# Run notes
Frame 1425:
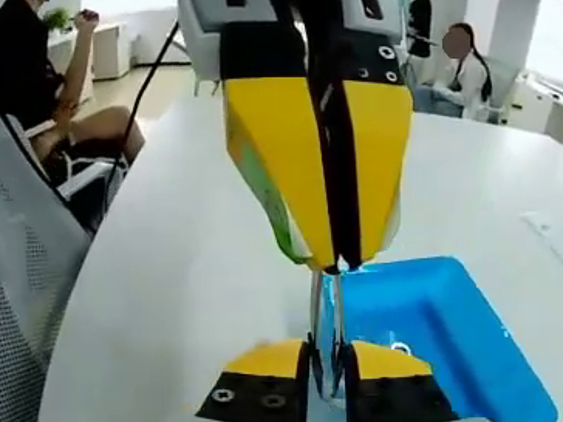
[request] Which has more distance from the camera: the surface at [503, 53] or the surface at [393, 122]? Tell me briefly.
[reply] The surface at [503, 53] is the more distant one.
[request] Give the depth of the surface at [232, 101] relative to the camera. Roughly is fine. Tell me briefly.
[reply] The surface at [232, 101] sits about 3 in away.
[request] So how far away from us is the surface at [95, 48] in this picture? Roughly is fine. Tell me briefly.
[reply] 123 in from the camera.
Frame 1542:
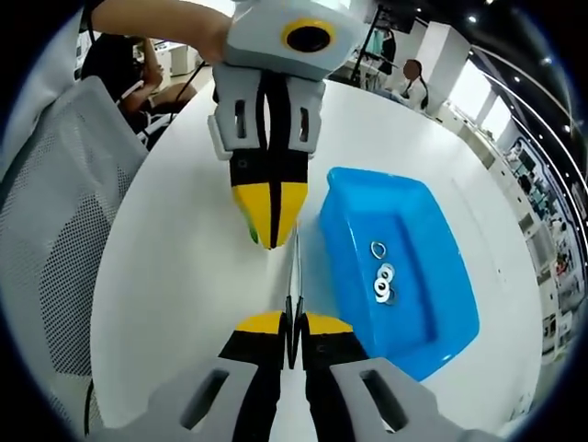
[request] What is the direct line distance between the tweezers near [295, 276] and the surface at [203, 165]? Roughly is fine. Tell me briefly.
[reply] ~6 in
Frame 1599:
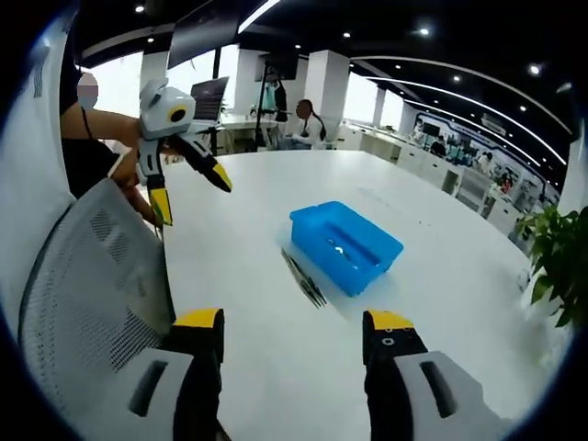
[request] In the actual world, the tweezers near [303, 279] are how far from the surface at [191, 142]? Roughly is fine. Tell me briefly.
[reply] About 10 in apart.
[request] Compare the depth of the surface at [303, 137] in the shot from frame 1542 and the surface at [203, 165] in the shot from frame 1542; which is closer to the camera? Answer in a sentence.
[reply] The surface at [303, 137] in the shot from frame 1542 is nearer the lens.
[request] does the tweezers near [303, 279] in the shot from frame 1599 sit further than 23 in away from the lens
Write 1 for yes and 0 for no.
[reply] 0
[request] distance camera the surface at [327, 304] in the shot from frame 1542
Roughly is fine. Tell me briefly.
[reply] 6 in or so.
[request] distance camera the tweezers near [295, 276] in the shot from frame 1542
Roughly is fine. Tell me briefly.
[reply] That's 6 in.
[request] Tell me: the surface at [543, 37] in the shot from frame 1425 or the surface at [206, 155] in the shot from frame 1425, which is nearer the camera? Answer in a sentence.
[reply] The closer one is the surface at [206, 155] in the shot from frame 1425.
